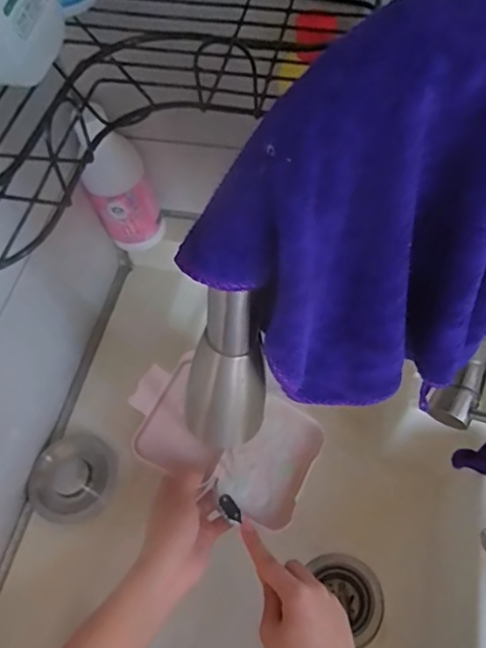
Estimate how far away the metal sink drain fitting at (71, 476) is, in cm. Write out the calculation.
Edges: (29, 476), (116, 476)
True size ~ 8.4 cm
Size in pixels = 116 - 29 = 87 px
Focal length ~ 520 px
Distance from the camera = focal length * true size / size in pixels = 520 * 8.4 / 87 = 50.2 cm
